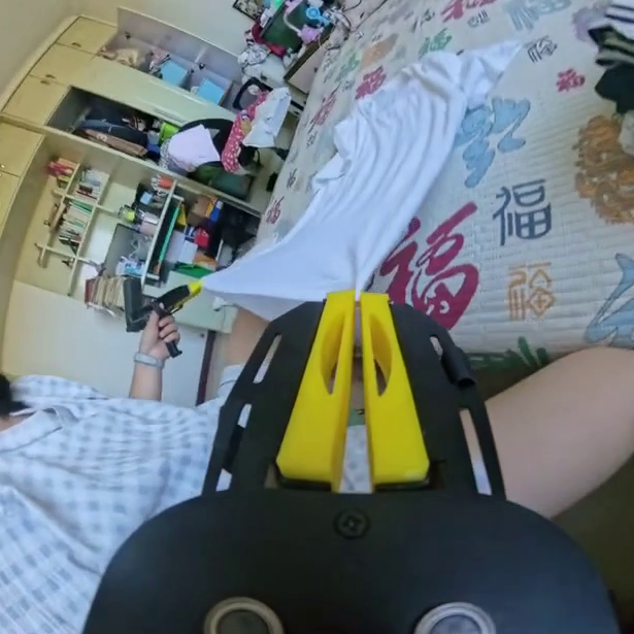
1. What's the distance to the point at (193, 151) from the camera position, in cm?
181.6 centimetres.
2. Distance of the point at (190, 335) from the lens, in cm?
315.4 centimetres.
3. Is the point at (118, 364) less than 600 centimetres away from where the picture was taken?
Yes.
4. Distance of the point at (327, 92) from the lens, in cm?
106.0 centimetres.
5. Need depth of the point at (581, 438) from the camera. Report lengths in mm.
172 millimetres.
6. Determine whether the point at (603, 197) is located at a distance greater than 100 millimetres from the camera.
Yes.
